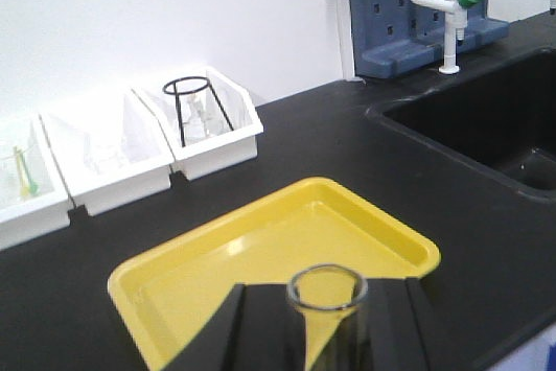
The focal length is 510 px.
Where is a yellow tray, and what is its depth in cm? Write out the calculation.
Position in the image: (168, 290)
Endpoints: (122, 316), (391, 217)
Apparent span = sqrt((391 - 122)^2 + (316 - 217)^2) = 287 px
Actual span: about 33.3 cm
Distance = focal length * actual span / apparent span = 510 * 33.3 / 287 = 59.2 cm
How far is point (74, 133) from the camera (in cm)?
90.9
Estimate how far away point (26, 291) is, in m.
0.66
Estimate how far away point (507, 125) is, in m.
1.23
